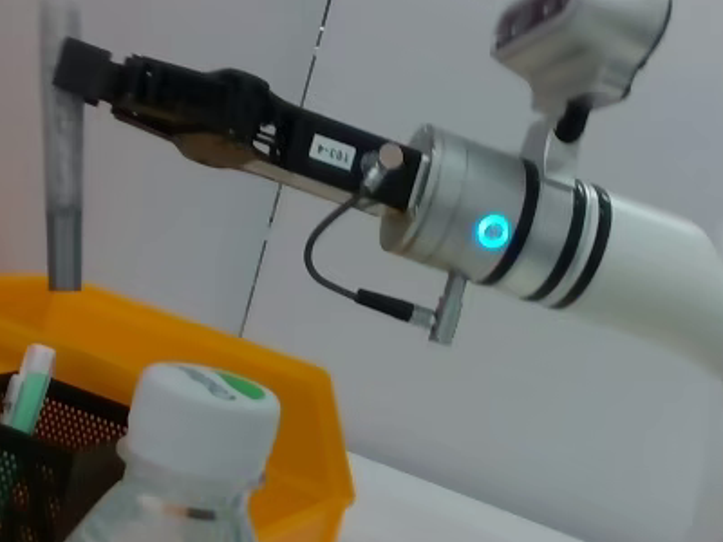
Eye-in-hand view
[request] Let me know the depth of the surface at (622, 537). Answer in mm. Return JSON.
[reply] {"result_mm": 854}
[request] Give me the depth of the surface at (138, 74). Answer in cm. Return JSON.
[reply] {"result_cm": 48.6}
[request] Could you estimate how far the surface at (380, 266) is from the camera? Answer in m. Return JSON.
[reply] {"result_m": 0.907}
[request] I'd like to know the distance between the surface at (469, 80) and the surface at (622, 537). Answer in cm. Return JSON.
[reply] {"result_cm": 37.9}
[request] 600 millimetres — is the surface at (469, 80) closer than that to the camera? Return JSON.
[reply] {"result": false}
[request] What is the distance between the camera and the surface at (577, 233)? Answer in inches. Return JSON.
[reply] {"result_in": 20.1}
